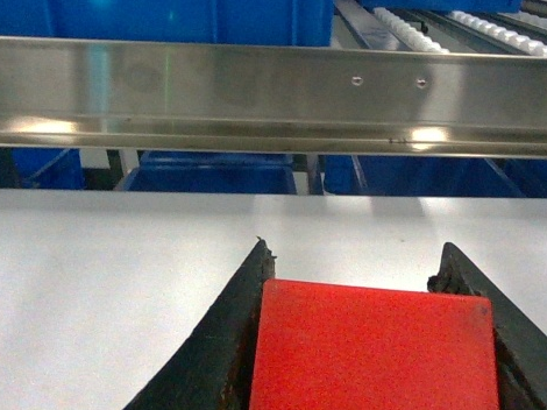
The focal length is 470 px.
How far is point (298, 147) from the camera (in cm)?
43.7
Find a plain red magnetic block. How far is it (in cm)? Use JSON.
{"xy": [349, 354], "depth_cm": 6.6}
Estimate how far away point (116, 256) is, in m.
0.43
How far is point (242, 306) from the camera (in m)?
0.07
